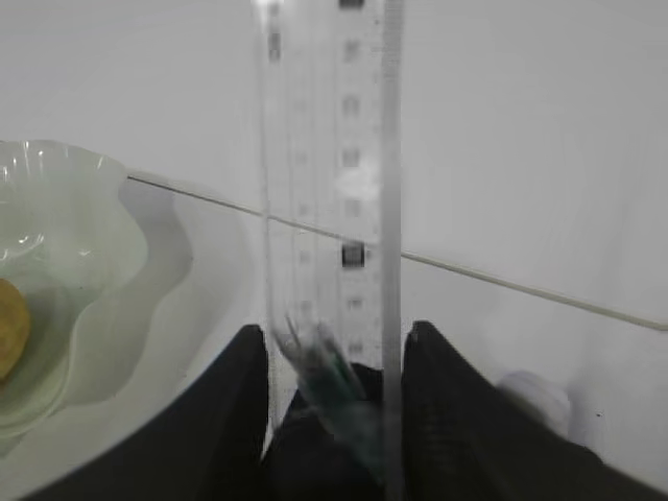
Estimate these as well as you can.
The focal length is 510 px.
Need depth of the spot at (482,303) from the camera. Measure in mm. Approx. 256 millimetres
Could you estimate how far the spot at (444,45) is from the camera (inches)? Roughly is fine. Approx. 16 inches
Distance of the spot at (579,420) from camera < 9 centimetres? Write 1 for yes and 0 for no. 0
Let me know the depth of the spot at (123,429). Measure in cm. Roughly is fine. Approx. 25 centimetres
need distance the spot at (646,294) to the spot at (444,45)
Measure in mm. Approx. 248 millimetres
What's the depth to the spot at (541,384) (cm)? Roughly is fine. Approx. 22 centimetres
